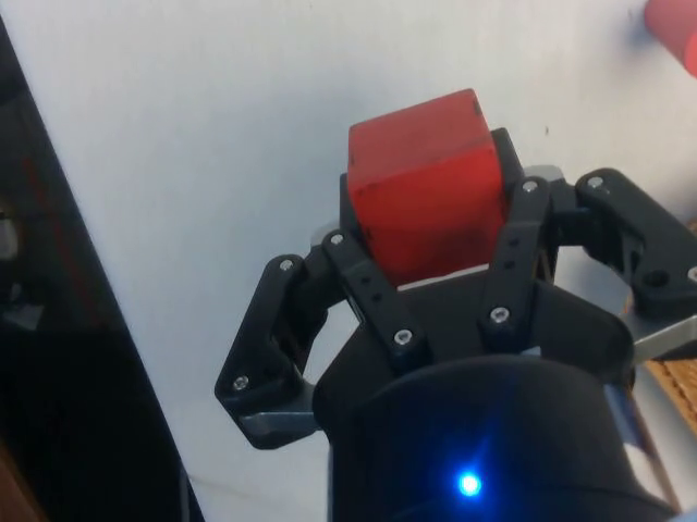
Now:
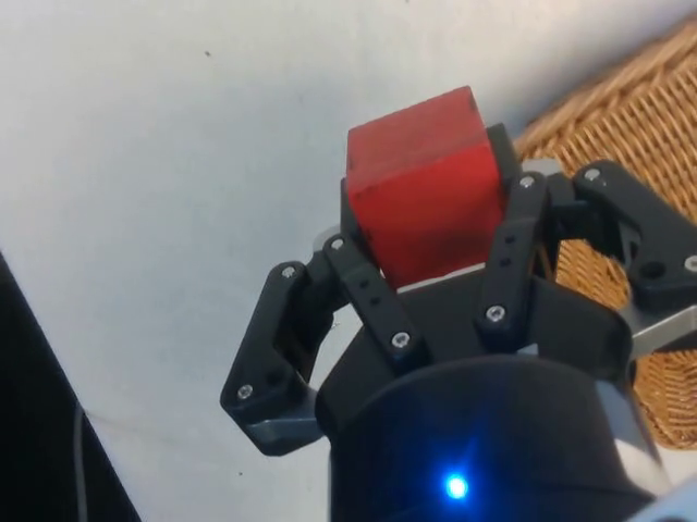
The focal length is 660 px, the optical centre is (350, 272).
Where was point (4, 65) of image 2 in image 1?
[164, 185]
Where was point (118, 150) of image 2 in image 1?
[258, 259]
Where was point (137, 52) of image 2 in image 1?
[288, 176]
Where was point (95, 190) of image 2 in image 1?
[231, 293]
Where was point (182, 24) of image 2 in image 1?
[333, 153]
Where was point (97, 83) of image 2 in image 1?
[247, 201]
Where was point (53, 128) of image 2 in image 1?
[201, 239]
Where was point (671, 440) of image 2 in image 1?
out of view
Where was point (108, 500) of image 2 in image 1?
out of view
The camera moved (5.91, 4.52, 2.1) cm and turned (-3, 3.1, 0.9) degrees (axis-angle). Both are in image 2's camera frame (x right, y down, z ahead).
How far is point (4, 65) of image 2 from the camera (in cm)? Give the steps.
Same point in image 1: (164, 185)
Lens distortion: small
With the camera's turn undone = (164, 185) rotated by (3, -3.1, -0.9) degrees = (121, 151)
Shift in x = 121 - 4 = 117 px
Pixels from centre = 121 - 350 = -229 px
Depth = (focal length · move right - pixels from centre · move ahead) / shift = (660 · 5.91 - (-229) · 2.1) / 117 = (3900.6 - (-480.9)) / 117 = 4381.5 / 117 = 37.4 cm
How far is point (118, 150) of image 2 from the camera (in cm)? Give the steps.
Same point in image 1: (258, 259)
Lens distortion: small
With the camera's turn undone = (258, 259) rotated by (3, -3.1, -0.9) degrees = (221, 226)
Shift in x = 221 - 118 = 103 px
Pixels from centre = 221 - 350 = -129 px
Depth = (focal length · move right - pixels from centre · move ahead) / shift = (660 · 5.91 - (-129) · 2.1) / 103 = (3900.6 - (-270.9)) / 103 = 4171.5 / 103 = 40.5 cm
